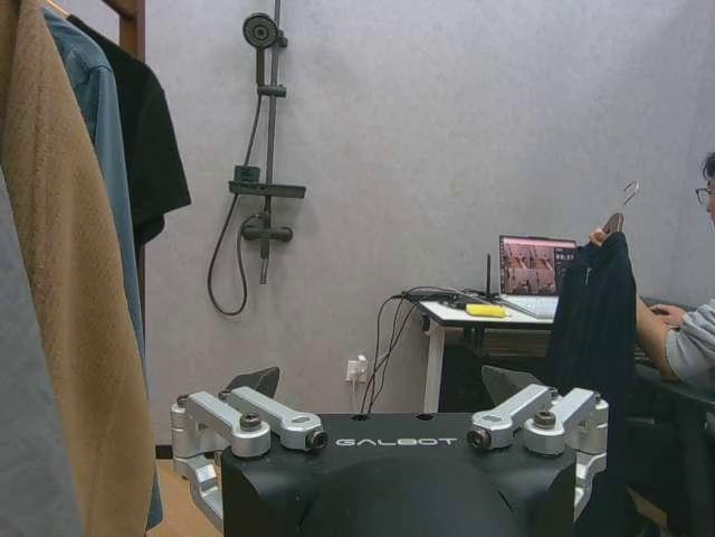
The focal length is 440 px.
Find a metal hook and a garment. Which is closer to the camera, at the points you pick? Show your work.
Metal hook: pixel (634, 184), depth ≈ 191.3 cm
Garment: pixel (53, 176), depth ≈ 35.2 cm
Compare the depths: 35.2 < 191.3
Answer: garment
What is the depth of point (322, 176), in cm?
175.1
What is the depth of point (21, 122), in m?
0.330
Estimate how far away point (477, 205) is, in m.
1.852
